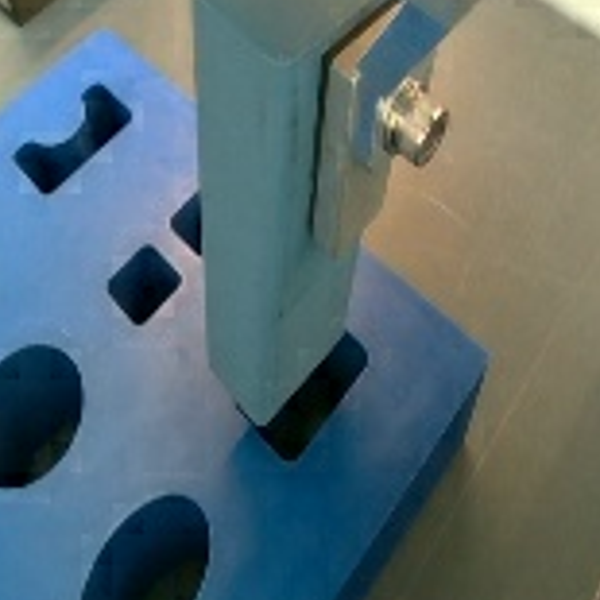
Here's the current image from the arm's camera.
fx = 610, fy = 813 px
The 3D distance between pixel (245, 361) and pixel (327, 567) comes to 5.4 cm.
Ranking pixel (245, 361) and pixel (180, 300) by depth, the farther comes out as pixel (180, 300).
In this photo, of pixel (172, 389) and pixel (327, 567), the one closer to the camera is pixel (327, 567).
Between pixel (90, 489) and pixel (435, 598), the nearer to the camera turns out to be pixel (90, 489).
From pixel (470, 590) to pixel (172, 389) it is 12.3 cm.
The 3D distance between pixel (435, 598) and pixel (90, 489) comes to 12.8 cm.
